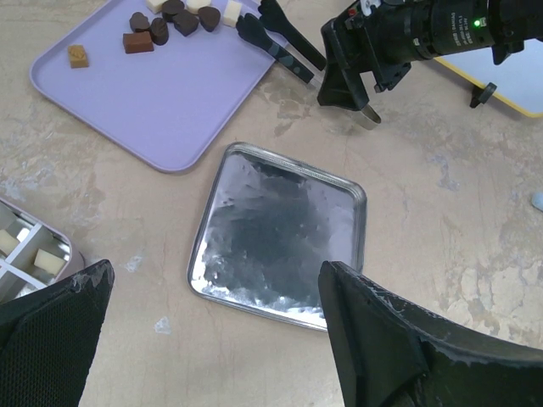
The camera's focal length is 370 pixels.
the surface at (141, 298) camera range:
0.35m
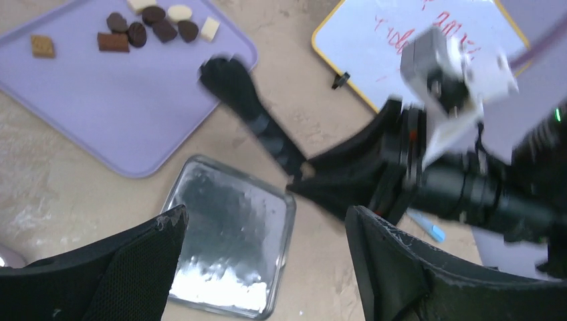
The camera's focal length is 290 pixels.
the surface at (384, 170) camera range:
0.20m
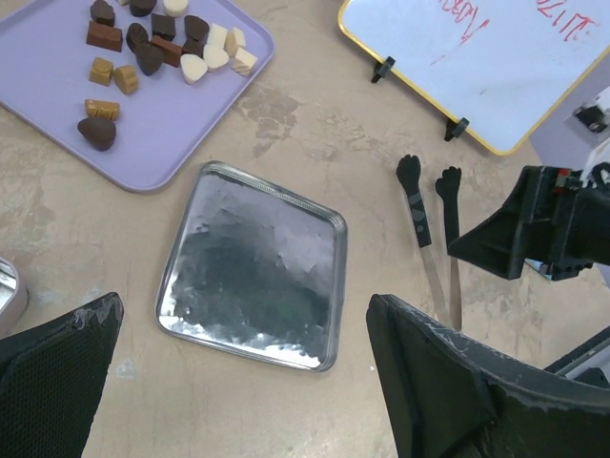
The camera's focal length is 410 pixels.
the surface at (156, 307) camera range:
0.36m
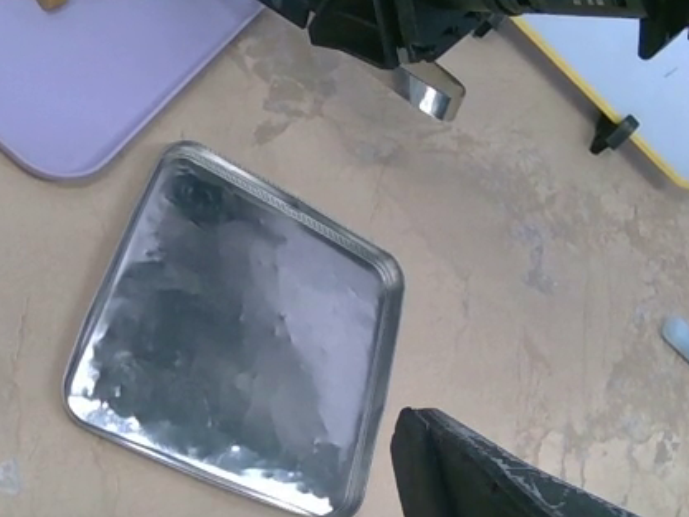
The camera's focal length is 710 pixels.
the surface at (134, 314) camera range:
0.38m
